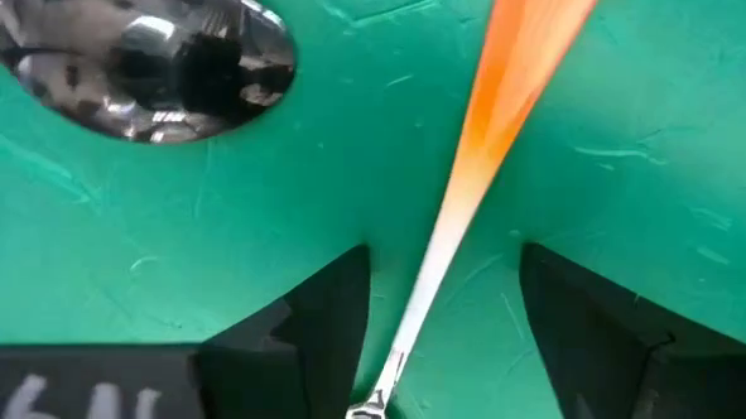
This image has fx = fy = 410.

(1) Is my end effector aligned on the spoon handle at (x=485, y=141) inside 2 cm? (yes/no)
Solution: no
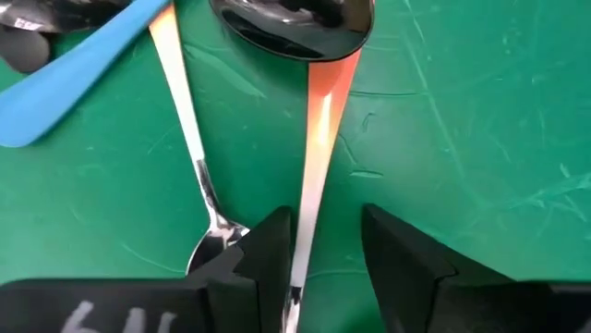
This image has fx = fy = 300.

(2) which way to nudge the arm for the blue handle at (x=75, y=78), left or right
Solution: left
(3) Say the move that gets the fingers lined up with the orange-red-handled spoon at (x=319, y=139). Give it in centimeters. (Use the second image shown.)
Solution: left 0.3 cm, up 2.7 cm
